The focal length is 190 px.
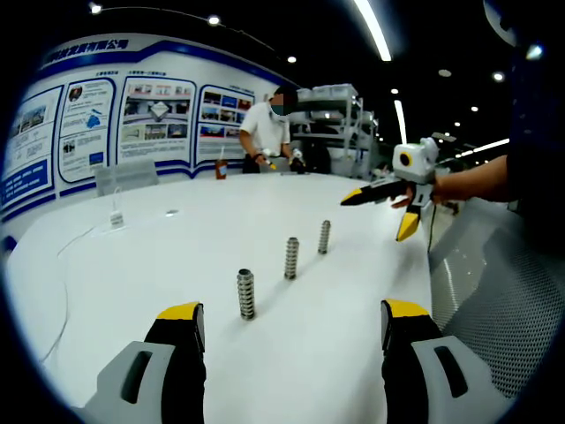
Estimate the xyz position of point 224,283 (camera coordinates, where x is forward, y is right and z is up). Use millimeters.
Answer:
(221, -82, -85)

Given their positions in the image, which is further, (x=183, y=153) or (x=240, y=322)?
(x=183, y=153)

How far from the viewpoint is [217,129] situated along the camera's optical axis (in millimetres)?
2203

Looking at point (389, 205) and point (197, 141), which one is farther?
point (197, 141)

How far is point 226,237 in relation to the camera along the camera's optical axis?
346 mm

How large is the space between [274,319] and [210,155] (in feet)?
8.197

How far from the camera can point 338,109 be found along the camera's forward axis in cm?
243.7

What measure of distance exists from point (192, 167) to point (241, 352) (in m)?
2.413

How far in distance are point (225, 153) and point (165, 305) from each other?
2.594 m

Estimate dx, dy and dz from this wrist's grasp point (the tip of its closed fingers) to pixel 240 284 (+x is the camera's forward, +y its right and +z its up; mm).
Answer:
(37, -45, -1)

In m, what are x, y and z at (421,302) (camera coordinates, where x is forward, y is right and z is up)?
(0.189, 0.183, -0.118)

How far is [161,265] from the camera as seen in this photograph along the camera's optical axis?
0.229 m

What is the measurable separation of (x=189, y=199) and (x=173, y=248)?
360mm

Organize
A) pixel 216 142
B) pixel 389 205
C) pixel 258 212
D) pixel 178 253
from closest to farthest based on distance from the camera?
pixel 178 253 < pixel 258 212 < pixel 389 205 < pixel 216 142

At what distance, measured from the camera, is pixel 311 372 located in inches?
4.56

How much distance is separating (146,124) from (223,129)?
1.096 meters

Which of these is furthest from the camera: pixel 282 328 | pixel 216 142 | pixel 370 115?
pixel 370 115

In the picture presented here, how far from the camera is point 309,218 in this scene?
48.3 cm

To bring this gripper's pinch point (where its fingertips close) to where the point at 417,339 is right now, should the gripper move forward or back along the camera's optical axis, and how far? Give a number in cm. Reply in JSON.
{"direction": "back", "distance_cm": 5.9}

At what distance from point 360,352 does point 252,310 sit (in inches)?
4.52

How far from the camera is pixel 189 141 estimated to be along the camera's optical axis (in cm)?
193.8

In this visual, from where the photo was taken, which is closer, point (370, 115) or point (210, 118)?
point (210, 118)

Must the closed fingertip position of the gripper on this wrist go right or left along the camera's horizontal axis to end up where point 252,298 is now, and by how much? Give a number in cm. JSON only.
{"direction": "left", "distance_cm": 3.8}

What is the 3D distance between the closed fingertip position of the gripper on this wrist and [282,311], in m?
0.084

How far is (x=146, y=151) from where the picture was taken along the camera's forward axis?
152.1 centimetres

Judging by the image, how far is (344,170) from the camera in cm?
227.7

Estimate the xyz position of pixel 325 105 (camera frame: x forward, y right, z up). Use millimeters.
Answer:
(2377, 544, 1640)
